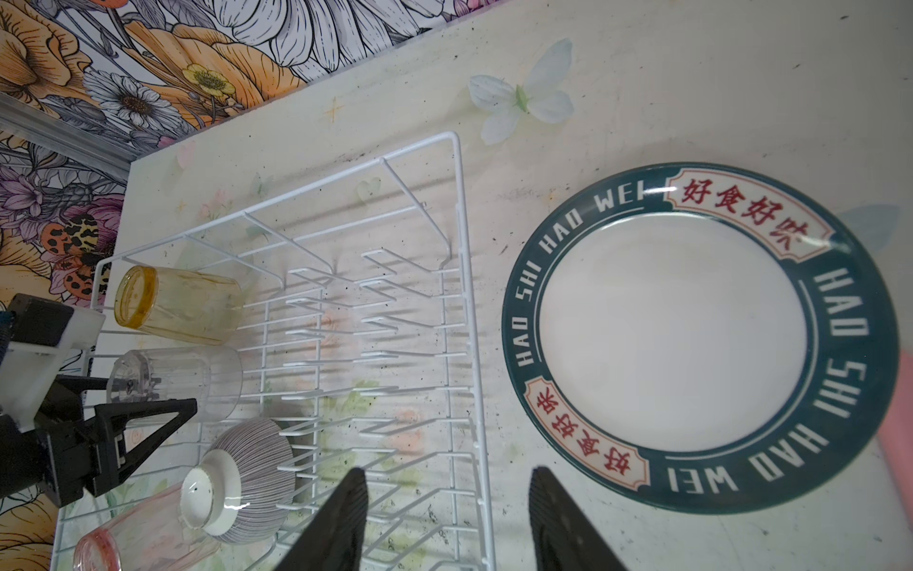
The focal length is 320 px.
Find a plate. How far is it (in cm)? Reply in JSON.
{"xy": [699, 326], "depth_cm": 21.2}
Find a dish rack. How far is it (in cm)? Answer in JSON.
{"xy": [375, 375], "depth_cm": 33.2}
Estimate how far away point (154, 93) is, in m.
0.51
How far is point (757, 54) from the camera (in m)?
0.24
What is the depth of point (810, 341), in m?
0.18
